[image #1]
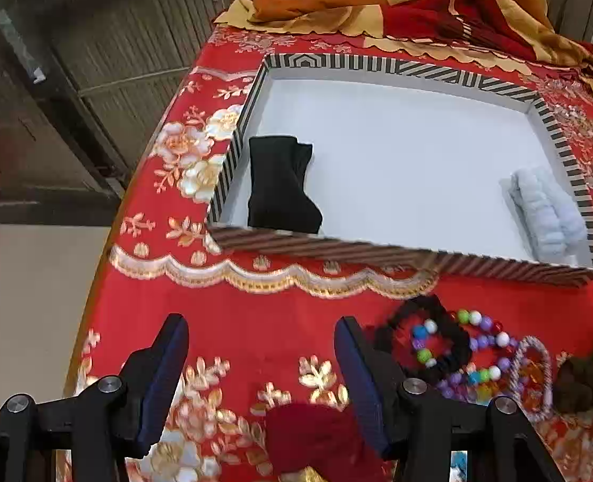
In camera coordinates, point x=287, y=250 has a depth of 23.1 cm.
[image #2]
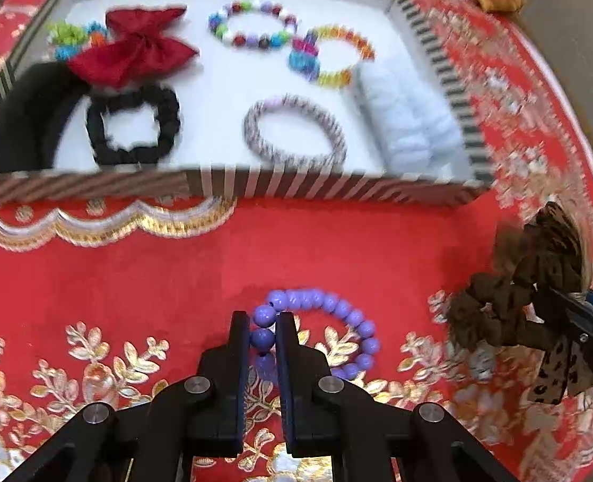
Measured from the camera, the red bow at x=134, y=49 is 16.7 cm away.
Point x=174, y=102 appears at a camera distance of 17.3 cm.
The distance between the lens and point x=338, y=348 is 16.5 cm.
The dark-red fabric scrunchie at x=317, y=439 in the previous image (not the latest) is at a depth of 16.5 cm.
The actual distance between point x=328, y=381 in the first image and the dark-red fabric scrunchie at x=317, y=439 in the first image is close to 4.1 cm.
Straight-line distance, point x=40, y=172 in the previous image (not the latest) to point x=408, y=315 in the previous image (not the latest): 154.8 cm.
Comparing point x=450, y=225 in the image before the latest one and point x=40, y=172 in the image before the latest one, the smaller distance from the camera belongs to point x=450, y=225 in the image before the latest one.
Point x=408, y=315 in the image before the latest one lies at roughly 19.9 cm from the camera.
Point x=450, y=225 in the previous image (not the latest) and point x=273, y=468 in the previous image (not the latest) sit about 21.5 cm from each other.
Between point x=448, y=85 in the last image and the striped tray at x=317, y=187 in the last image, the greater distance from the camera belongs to point x=448, y=85 in the last image.
